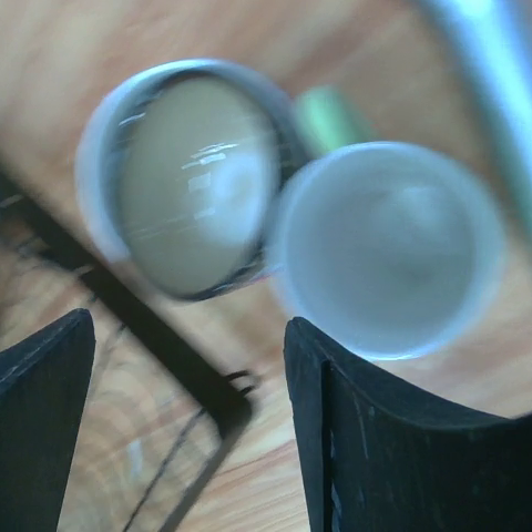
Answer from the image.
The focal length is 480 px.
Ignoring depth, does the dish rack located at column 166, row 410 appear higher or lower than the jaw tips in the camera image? lower
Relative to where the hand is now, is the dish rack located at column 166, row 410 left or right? left
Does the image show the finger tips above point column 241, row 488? yes
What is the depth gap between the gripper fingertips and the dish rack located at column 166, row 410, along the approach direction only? 2.9 in
